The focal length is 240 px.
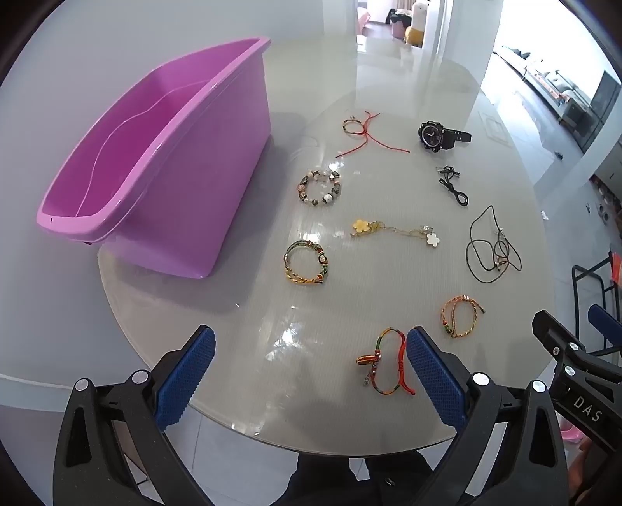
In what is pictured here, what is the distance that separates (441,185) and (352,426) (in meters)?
0.348

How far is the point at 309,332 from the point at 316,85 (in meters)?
0.534

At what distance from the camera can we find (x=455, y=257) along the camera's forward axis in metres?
0.269

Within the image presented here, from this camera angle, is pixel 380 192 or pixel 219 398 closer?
pixel 219 398

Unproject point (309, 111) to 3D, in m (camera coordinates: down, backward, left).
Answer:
(-0.295, -0.407, 0.003)

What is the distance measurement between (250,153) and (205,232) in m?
0.142

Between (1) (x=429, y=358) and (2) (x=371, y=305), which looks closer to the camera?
(1) (x=429, y=358)

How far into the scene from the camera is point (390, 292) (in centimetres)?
26.1

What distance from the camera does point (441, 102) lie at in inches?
16.34

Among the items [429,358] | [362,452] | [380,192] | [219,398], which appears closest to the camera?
[429,358]

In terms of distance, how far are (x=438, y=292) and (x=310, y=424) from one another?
0.208 m

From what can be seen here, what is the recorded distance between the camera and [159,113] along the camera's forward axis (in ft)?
1.018

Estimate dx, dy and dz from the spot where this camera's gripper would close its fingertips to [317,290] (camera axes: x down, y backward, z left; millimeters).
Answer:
(-1, -138, -8)

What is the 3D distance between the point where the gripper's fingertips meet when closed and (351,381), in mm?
140

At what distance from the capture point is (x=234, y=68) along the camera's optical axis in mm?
169

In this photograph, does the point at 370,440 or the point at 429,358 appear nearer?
the point at 429,358

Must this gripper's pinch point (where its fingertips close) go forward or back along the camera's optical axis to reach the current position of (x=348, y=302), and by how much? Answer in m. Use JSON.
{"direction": "forward", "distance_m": 0.130}

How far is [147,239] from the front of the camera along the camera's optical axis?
0.537 feet

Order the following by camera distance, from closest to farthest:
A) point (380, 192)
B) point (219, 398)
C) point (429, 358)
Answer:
point (429, 358) → point (219, 398) → point (380, 192)

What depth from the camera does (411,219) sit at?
0.295 meters

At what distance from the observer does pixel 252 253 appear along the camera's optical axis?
11.56 inches

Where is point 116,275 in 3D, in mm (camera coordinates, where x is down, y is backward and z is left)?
(24, -301, 324)

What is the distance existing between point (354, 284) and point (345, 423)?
158mm

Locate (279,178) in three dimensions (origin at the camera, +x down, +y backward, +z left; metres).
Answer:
(-0.122, -0.338, 0.046)

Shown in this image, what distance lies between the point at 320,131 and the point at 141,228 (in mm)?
339

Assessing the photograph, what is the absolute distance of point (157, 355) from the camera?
0.249m

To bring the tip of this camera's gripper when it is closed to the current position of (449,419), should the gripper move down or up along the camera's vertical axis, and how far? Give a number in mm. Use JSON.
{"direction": "down", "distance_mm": 24}
